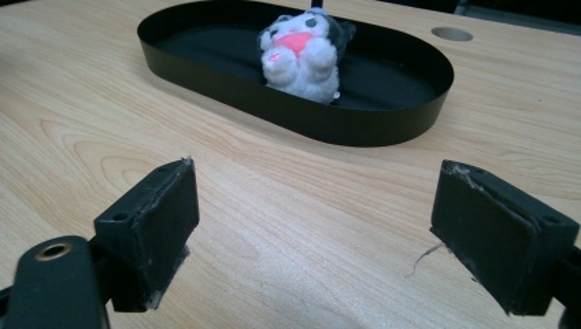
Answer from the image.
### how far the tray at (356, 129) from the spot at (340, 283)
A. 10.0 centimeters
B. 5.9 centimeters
A

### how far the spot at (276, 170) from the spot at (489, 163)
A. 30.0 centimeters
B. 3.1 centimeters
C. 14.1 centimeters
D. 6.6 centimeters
C

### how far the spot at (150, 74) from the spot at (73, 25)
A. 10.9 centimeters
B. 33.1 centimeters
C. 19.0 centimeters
C

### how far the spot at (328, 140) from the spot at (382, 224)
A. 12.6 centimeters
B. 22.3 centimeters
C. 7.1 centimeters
C

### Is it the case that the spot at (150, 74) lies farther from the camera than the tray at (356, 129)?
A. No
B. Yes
B

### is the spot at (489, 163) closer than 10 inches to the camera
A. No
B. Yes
B

